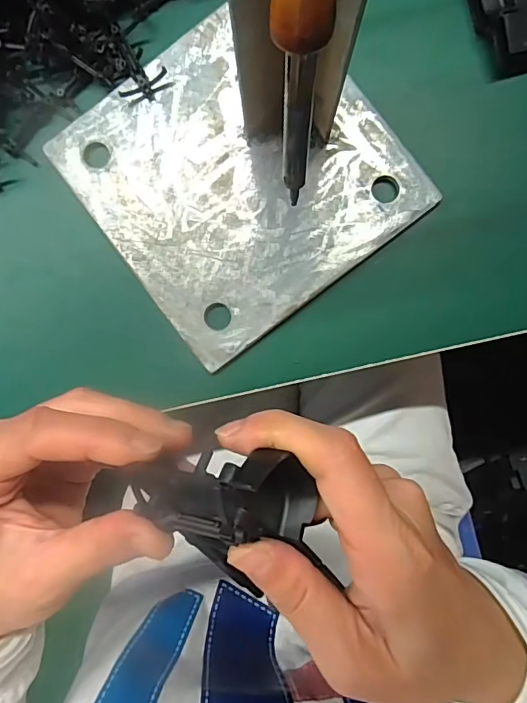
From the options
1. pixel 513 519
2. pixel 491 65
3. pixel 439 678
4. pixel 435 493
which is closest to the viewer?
pixel 439 678

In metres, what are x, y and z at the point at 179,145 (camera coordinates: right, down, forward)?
(-0.057, -0.141, 0.324)

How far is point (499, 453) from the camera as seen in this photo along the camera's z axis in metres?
0.956

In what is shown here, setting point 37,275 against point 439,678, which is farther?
point 37,275

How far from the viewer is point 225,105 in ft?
1.059

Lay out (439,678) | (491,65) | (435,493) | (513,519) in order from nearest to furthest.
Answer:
(439,678) → (491,65) → (435,493) → (513,519)

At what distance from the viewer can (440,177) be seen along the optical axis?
0.329 meters

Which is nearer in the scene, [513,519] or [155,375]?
[155,375]

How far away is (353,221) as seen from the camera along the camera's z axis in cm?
32.2

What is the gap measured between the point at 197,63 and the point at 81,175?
0.111 m

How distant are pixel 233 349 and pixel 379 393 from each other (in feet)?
0.615

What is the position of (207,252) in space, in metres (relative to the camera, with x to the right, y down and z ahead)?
(-0.038, -0.068, 0.327)

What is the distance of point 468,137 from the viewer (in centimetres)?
32.5

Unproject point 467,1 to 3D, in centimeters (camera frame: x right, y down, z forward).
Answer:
(13.8, -23.7, 31.9)

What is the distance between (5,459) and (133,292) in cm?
17.0

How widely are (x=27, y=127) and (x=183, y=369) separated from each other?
7.97 inches

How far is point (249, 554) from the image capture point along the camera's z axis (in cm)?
17.9

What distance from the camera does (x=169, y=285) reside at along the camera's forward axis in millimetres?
328

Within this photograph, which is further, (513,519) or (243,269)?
(513,519)

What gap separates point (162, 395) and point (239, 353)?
60 millimetres

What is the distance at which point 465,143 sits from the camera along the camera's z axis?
325 millimetres

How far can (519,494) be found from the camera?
92.5cm

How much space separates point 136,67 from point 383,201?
19.1 centimetres
